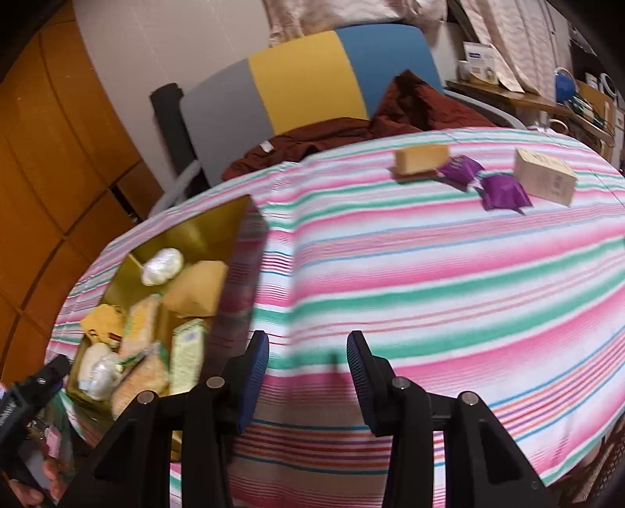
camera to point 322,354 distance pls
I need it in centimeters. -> 16.9 cm
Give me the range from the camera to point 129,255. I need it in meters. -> 0.340 m
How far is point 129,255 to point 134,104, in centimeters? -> 129.1 cm
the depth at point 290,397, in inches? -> 6.2 in
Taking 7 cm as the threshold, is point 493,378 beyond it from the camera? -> yes
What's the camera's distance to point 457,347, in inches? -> 5.4 in
